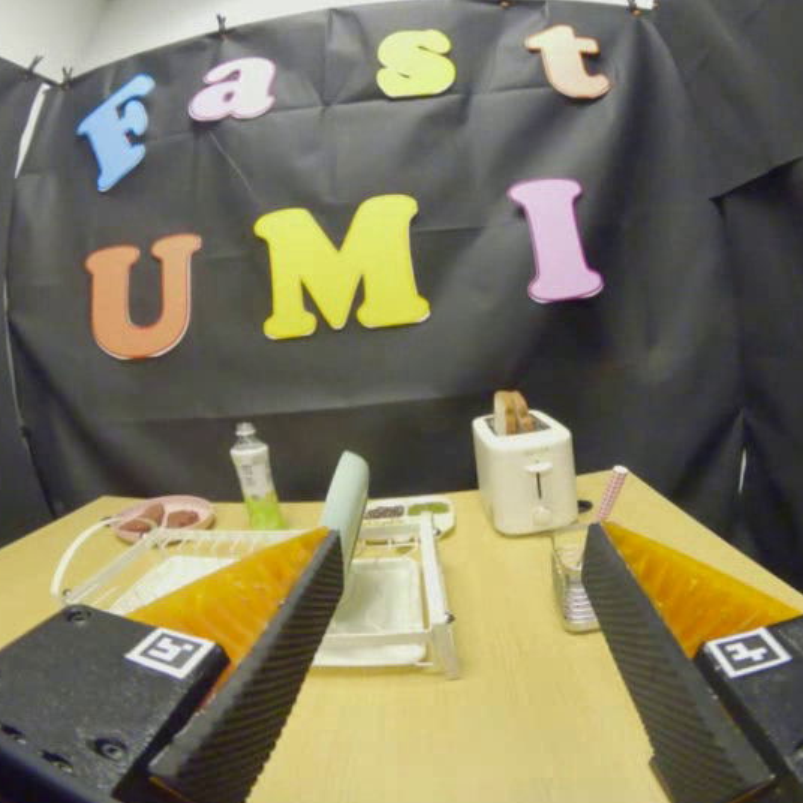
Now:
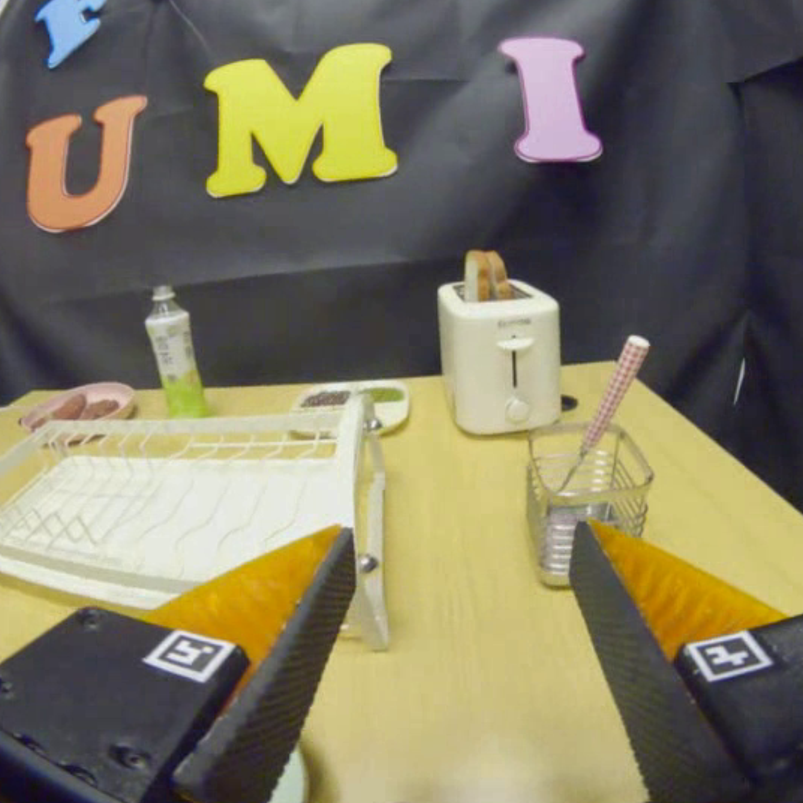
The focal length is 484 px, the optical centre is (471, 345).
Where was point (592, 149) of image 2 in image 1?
[594, 285]
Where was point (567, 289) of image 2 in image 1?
[579, 410]
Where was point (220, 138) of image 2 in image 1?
[273, 284]
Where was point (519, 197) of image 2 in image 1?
[535, 333]
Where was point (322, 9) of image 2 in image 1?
[352, 157]
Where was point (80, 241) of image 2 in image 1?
[146, 369]
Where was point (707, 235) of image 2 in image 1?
[700, 347]
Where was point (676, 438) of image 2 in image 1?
[681, 531]
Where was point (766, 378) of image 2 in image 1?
[764, 463]
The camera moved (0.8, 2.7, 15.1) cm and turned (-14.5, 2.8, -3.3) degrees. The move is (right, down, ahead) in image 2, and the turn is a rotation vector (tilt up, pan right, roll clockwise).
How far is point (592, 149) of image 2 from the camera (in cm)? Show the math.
Same point in image 1: (594, 285)
Lens distortion: too large to triangulate
Estimated depth ~ 79.8 cm
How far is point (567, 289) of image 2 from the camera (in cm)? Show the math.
Same point in image 1: (579, 410)
Lens distortion: too large to triangulate
Estimated depth ~ 86.2 cm
